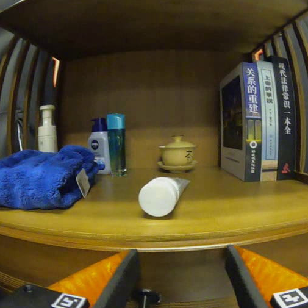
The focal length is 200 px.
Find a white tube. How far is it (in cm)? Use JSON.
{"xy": [161, 195], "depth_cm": 18.9}
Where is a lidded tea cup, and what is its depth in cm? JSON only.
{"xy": [178, 154], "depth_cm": 42.8}
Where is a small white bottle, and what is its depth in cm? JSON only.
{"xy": [99, 145], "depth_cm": 42.0}
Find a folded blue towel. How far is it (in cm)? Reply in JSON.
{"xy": [35, 178], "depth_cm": 18.9}
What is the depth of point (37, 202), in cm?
18.9
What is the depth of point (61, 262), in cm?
14.5
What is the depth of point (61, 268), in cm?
14.5
